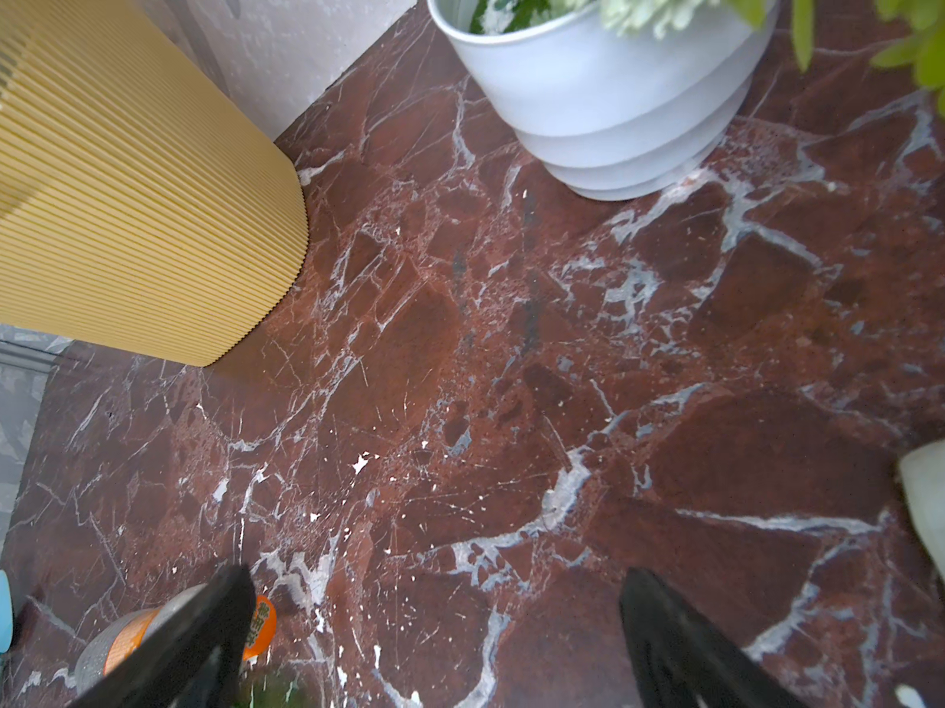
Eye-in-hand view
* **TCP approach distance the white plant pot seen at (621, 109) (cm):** 10.7
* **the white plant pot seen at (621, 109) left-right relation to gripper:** right
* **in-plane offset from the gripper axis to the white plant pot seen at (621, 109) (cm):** 7.2 to the right, 9.8 up
